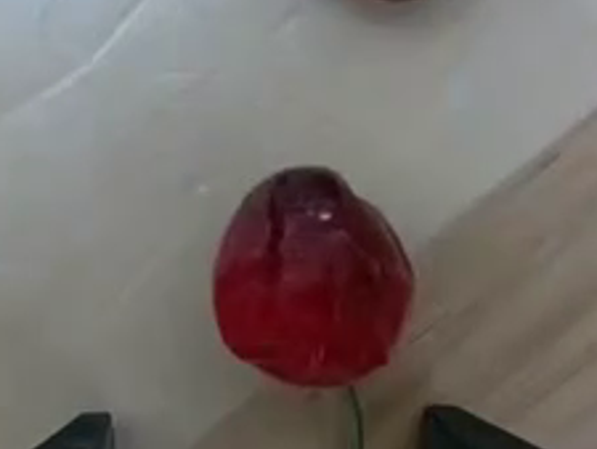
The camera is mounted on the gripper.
Please report the distance between the lens and the small dark red cherry located at (x=317, y=277). (Unit: cm) Tell me briefly.
Estimated at 9.1 centimetres.
Please report the distance between the lens and the spot at (x=489, y=25). (Unit: cm) Tell me briefly.
Estimated at 11.0 centimetres.
Please report the distance between the lens and the spot at (x=455, y=152). (Unit: cm) Tell me briefly.
Estimated at 11.0 centimetres.
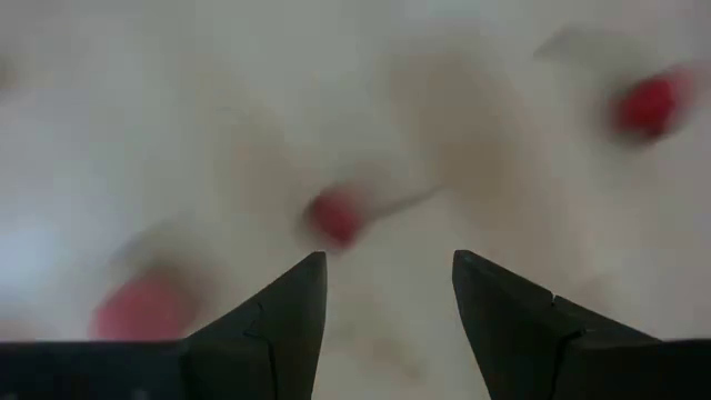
Please report the distance between the lens and the small red fruit located at (x=334, y=217). (Unit: cm) Tell me briefly.
Estimated at 13.5 centimetres.
Please report the distance between the lens and the spot at (x=208, y=73). (Unit: cm) Tell me briefly.
Estimated at 13.1 centimetres.
Please report the distance between the lens and the spot at (x=640, y=243). (Unit: cm) Tell me briefly.
Estimated at 14.7 centimetres.
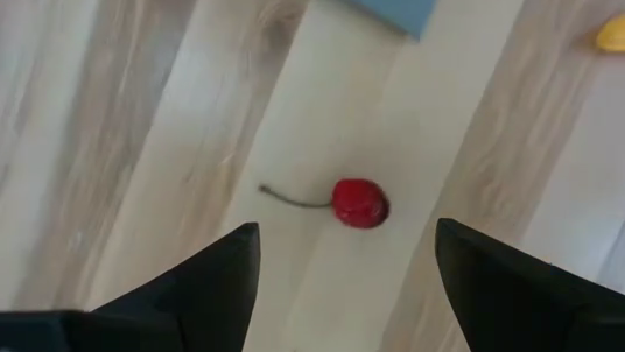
Please report the distance between the lens and the cherry located at (x=359, y=202). (Unit: cm) Tell me briefly.
Estimated at 15.9 centimetres.
Please report the distance between the lens and the spot at (x=19, y=150). (Unit: cm) Tell me briefly.
Estimated at 16.1 centimetres.
Please report the distance between the lens and the spot at (x=422, y=236). (Unit: cm) Tell me briefly.
Estimated at 17.7 centimetres.
